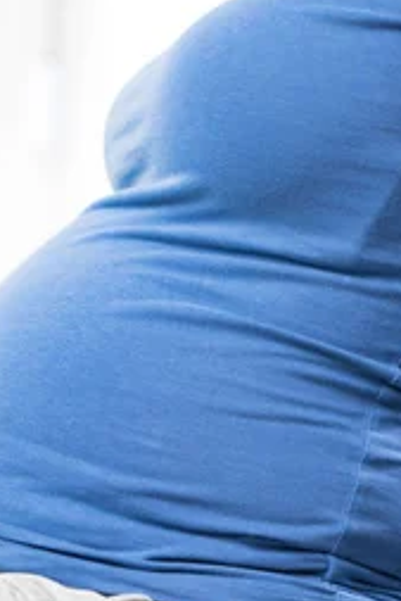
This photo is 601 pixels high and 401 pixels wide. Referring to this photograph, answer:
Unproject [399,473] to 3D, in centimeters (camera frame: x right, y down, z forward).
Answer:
(11, 10, 94)

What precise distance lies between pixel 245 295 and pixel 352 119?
0.11 meters

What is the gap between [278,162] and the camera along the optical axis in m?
0.93

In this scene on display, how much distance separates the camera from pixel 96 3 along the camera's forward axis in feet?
11.8

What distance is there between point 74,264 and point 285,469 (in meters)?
0.19

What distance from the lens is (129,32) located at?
11.7 feet

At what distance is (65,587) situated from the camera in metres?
0.91

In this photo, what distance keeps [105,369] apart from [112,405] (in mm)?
22

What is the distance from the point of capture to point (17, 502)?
3.14 ft

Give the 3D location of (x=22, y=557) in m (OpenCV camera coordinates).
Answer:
(-0.10, 0.14, 0.94)

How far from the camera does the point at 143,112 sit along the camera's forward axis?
3.40 feet

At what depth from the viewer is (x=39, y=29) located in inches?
145

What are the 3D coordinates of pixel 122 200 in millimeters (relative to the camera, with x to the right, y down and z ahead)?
(-47, -59, 1026)

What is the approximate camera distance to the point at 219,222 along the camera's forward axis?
96cm

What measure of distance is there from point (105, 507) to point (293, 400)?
4.7 inches

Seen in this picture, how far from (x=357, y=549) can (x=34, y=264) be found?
28 cm

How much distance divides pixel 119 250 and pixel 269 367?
13 cm

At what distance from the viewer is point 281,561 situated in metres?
0.92
